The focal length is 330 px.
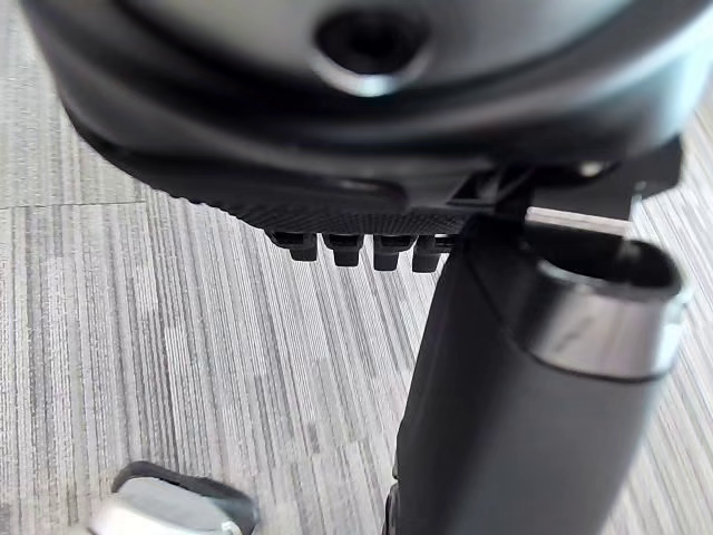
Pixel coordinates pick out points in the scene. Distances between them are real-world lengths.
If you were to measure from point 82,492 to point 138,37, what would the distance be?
2.037 ft

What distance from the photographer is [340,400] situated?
59.2 cm

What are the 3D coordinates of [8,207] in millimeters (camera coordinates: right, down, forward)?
(-569, -120, 510)

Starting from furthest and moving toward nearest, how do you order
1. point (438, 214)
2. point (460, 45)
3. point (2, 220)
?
point (2, 220), point (438, 214), point (460, 45)

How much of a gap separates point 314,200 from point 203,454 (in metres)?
0.57

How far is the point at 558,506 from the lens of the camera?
57 millimetres

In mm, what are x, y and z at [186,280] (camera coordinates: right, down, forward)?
(-314, -7, 568)

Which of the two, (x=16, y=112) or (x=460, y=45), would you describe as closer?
(x=460, y=45)

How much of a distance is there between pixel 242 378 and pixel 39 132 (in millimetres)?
548

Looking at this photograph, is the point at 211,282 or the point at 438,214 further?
the point at 211,282

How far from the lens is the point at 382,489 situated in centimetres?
56.9

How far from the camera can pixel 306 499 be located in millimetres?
528

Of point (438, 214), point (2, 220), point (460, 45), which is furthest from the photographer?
point (2, 220)

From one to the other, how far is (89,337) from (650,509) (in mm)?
1161

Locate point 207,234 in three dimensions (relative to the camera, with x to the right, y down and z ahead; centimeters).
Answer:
(-29.6, -9.1, 60.4)

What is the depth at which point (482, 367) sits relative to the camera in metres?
0.06

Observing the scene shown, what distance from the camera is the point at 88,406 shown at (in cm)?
47.2

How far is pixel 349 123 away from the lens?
4.8 cm

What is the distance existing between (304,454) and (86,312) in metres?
0.40

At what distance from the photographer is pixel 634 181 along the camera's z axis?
0.160 feet

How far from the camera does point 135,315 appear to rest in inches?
20.72

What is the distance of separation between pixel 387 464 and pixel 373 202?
2.032 feet

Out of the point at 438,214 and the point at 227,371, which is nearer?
the point at 438,214
